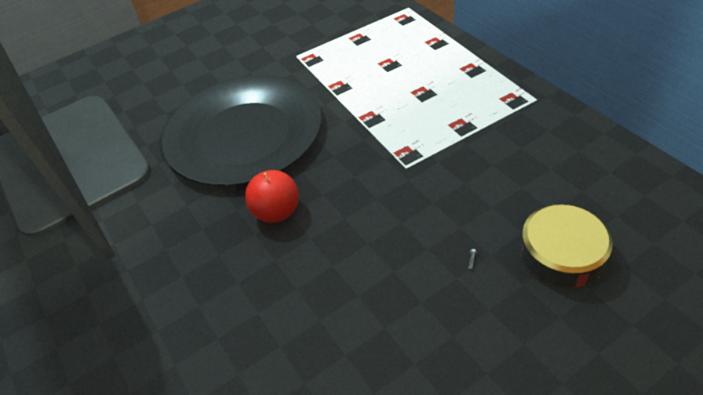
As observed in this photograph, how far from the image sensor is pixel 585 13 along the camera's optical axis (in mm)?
1090

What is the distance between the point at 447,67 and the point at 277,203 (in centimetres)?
35.1

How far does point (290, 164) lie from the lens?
2.344 ft

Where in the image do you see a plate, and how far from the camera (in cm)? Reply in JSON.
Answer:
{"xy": [241, 129], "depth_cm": 76.2}

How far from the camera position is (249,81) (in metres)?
0.81

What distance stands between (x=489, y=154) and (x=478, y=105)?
0.09 metres

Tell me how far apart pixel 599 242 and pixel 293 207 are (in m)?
0.32

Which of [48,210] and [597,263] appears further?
[48,210]

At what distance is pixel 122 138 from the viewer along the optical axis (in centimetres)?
76.7

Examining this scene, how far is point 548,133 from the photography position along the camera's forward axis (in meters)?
0.70

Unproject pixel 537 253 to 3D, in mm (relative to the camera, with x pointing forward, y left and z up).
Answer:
(549, -182, -55)

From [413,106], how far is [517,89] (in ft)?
0.47

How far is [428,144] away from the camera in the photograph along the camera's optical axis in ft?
2.33

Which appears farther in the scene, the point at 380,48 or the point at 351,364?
the point at 380,48

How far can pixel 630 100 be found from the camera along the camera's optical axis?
1103 mm

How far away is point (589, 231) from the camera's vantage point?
1.834 feet

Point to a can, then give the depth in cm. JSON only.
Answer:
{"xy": [565, 245], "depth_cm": 55.1}

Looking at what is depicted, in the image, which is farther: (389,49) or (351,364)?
(389,49)

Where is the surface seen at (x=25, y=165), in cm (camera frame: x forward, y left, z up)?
(75.0, 43.5, 4.2)
